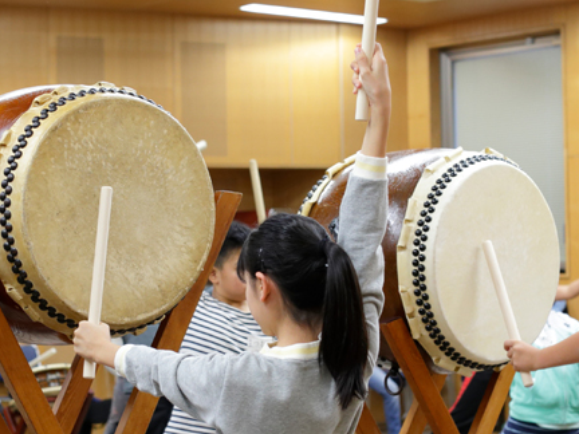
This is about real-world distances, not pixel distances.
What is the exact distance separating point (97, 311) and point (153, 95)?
5.83 metres

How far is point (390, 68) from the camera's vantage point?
329 inches

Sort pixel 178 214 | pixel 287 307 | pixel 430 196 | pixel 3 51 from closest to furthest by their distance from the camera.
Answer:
pixel 287 307 → pixel 178 214 → pixel 430 196 → pixel 3 51

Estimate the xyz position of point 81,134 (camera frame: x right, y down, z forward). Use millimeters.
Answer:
(-357, -141, 2033)

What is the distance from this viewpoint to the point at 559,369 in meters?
3.85

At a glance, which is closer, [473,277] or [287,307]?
[287,307]

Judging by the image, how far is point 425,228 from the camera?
2637 millimetres

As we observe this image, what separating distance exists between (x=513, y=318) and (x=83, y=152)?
3.31 feet

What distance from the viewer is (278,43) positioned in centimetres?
811

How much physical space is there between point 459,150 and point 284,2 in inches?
194

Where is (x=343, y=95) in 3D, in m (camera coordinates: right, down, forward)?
(0.38, -0.84, 8.31)

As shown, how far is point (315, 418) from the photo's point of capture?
179 centimetres

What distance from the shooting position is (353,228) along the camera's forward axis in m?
2.04

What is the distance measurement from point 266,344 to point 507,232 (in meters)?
1.04

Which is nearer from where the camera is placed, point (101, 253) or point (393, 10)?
point (101, 253)

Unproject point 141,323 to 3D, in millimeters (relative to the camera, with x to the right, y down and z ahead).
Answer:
(-265, 191, 2124)

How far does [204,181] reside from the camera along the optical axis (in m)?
2.23

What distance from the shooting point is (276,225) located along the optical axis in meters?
1.86

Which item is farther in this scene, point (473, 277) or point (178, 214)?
point (473, 277)

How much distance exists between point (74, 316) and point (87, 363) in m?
0.13

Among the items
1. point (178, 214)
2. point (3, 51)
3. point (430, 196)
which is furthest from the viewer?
point (3, 51)

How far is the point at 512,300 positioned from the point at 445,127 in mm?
5866

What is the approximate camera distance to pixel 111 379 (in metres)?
7.53
